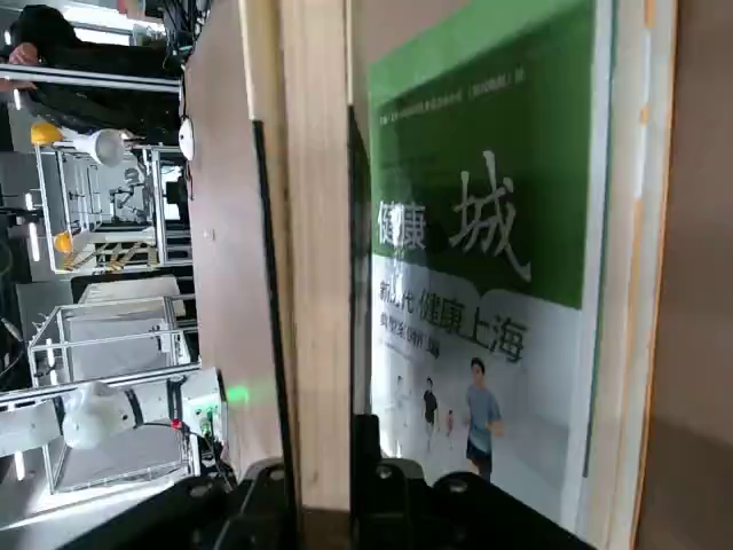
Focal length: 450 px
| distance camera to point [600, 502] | 16.0 centimetres |
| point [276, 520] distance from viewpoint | 9.0 centimetres |
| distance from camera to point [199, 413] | 126.3 centimetres |
